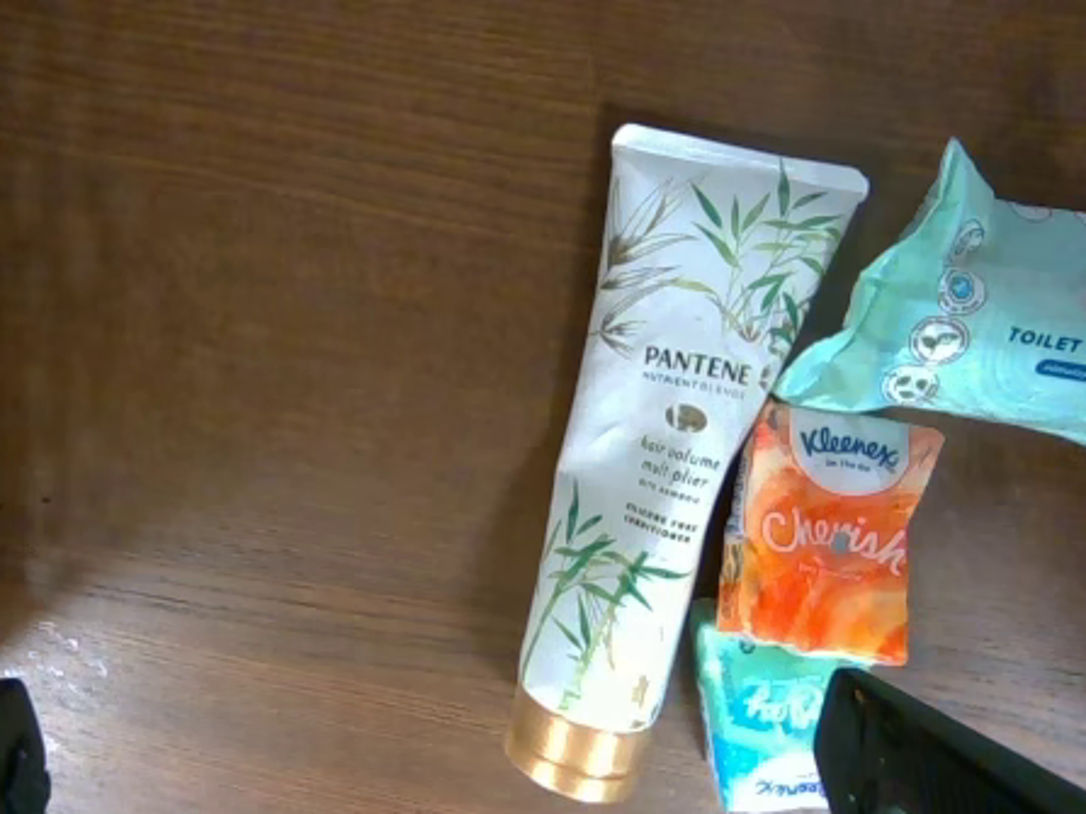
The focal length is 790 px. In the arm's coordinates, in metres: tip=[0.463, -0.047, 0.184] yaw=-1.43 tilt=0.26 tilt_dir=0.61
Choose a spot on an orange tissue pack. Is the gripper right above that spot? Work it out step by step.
Orange tissue pack: pixel (834, 470)
Going straight down, the gripper lands at: (496, 417)
Offset right in the picture ≈ 0.104 m
Offset up in the picture ≈ -0.007 m
Picture right, in the arm's axes = (cos(yaw), sin(yaw)) = (cos(-1.43), sin(-1.43)) = (0.140, -0.990)
Picture up, in the arm's axes = (-sin(yaw), cos(yaw)) = (0.990, 0.140)
Move = offset right × picture right + offset up × picture up = 0.104 × (0.140, -0.990) + (-0.007) × (0.990, 0.140) = (0.008, -0.104) m
Goal = tip + move = (0.463, -0.047) + (0.008, -0.104) = (0.471, -0.151) m
Length of the move = √(0.008² + (-0.104)²) = 0.104 m
Lined up (within 0.02 m)? 0.104 ≥ 0.02, so no
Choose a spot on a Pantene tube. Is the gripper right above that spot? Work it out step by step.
Pantene tube: pixel (727, 219)
Going straight down, the gripper lands at: (496, 417)
Offset right in the picture ≈ 0.068 m
Offset up in the picture ≈ 0.067 m
Picture right, in the arm's axes = (cos(yaw), sin(yaw)) = (cos(-1.43), sin(-1.43)) = (0.140, -0.990)
Picture up, in the arm's axes = (-sin(yaw), cos(yaw)) = (0.990, 0.140)
Move = offset right × picture right + offset up × picture up = 0.068 × (0.140, -0.990) + 0.067 × (0.990, 0.140) = (0.076, -0.058) m
Goal = tip + move = (0.463, -0.047) + (0.076, -0.058) = (0.539, -0.105) m
Length of the move = √(0.076² + (-0.058)²) = 0.096 m
Lined up (within 0.02 m)? 0.096 ≥ 0.02, so no
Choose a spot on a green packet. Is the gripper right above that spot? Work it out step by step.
Green packet: pixel (1028, 312)
Going straight down, the gripper lands at: (496, 417)
Offset right in the picture ≈ 0.143 m
Offset up in the picture ≈ 0.043 m
Picture right, in the arm's axes = (cos(yaw), sin(yaw)) = (cos(-1.43), sin(-1.43)) = (0.140, -0.990)
Picture up, in the arm's axes = (-sin(yaw), cos(yaw)) = (0.990, 0.140)
Move = offset right × picture right + offset up × picture up = 0.143 × (0.140, -0.990) + 0.043 × (0.990, 0.140) = (0.063, -0.136) m
Goal = tip + move = (0.463, -0.047) + (0.063, -0.136) = (0.526, -0.183) m
Length of the move = √(0.063² + (-0.136)²) = 0.150 m
Lined up (within 0.02 m)? 0.150 ≥ 0.02, so no
